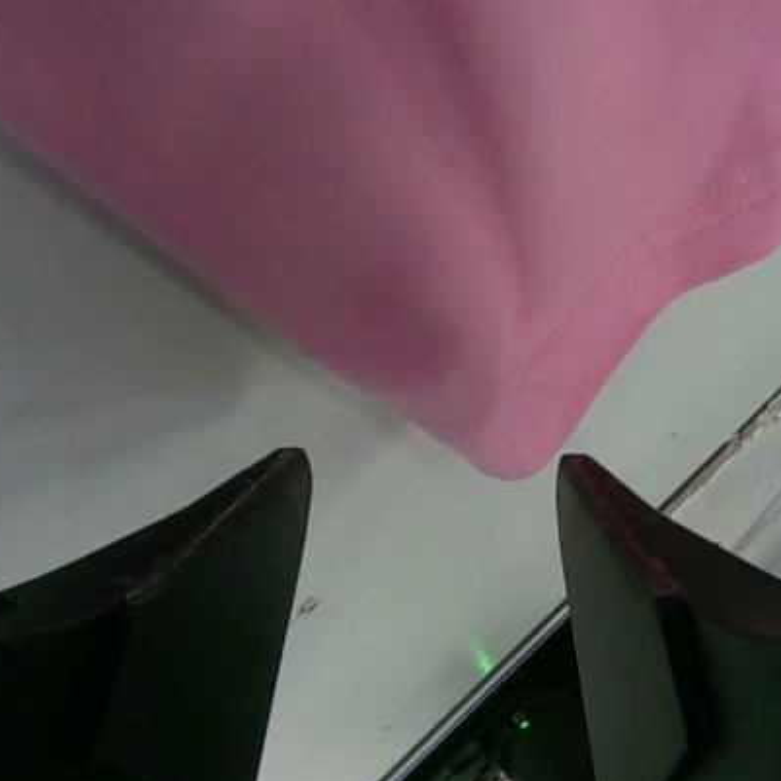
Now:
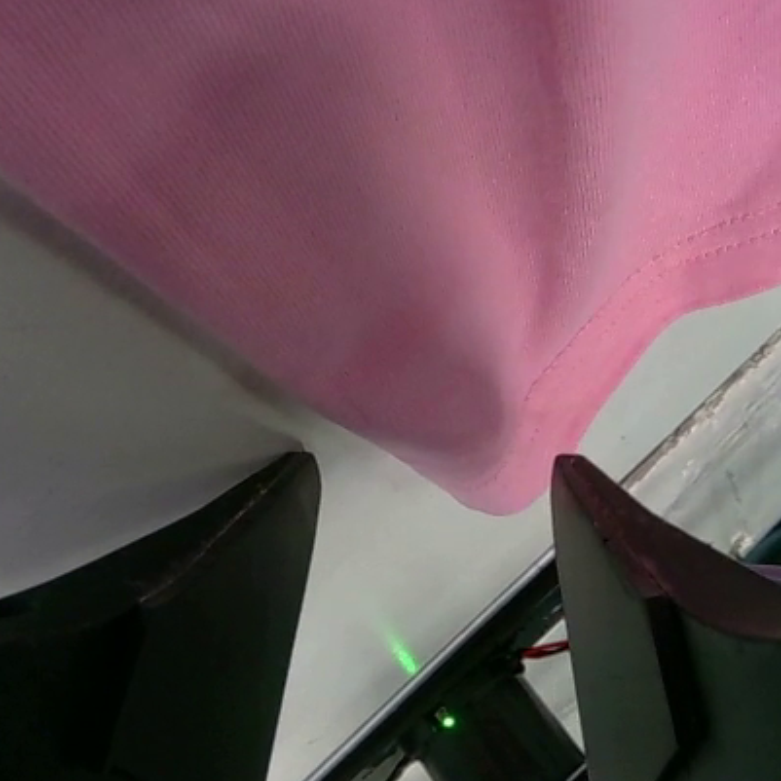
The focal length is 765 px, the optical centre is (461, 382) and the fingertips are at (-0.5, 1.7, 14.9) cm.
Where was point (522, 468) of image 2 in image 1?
[527, 434]
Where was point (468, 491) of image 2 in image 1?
[481, 455]
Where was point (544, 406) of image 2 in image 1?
[545, 377]
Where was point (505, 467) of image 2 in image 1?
[512, 435]
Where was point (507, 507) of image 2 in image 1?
[518, 470]
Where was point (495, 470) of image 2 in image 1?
[502, 433]
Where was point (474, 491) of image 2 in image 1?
[485, 453]
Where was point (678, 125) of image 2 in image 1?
[624, 110]
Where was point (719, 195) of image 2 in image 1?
[690, 176]
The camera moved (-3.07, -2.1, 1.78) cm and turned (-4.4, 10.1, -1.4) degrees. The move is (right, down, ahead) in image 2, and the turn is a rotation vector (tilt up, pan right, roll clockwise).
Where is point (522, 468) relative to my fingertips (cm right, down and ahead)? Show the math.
Match in image 1: (527, 434)
Lens distortion: small
Without the rotation = (527, 434) rotated by (4.4, -10.1, 1.4) degrees = (391, 375)
Shift in x = 391 - 522 = -131 px
Pixels from centre = 391 - 461 = -70 px
Depth = (focal length × move right - pixels from centre × move ahead) / shift = (765 × (-3.07) - (-70) × 1.78) / (-131) = (-2348.55 - (-124.6)) / (-131) = -2223.95 / (-131) = 17.0 cm
Right of the camera = (x - centre x) × depth / focal length = (522 - 461) × 17.0 / 765 = 1.4 cm
Down from the camera = (y - centre y) × depth / focal length = (468 - 382) × 17.0 / 765 = 1.9 cm
From the fingertips = (right, down, depth) - fingertips = (1.4, 1.9, 17.0) - (-0.5, 1.7, 14.9) = (1.9, 0.2, 2.1) cm
Between the fingers? maybe
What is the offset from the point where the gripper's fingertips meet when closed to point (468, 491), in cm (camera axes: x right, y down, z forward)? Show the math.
Match in image 1: (481, 455)
Lens distortion: small
Without the rotation = (481, 455) rotated by (4.4, -10.1, 1.4) degrees = (344, 395)
Shift in x = 344 - 468 = -124 px
Pixels from centre = 344 - 461 = -117 px
Depth = (focal length × move right - pixels from centre × move ahead) / shift = (765 × (-3.07) - (-117) × 1.78) / (-124) = (-2348.55 - (-208.26)) / (-124) = -2140.29 / (-124) = 17.3 cm
Right of the camera = (x - centre x) × depth / focal length = (468 - 461) × 17.3 / 765 = 0.2 cm
Down from the camera = (y - centre y) × depth / focal length = (491 - 382) × 17.3 / 765 = 2.5 cm
From the fingertips = (right, down, depth) - fingertips = (0.2, 2.5, 17.3) - (-0.5, 1.7, 14.9) = (0.7, 0.8, 2.4) cm
Between the fingers? no
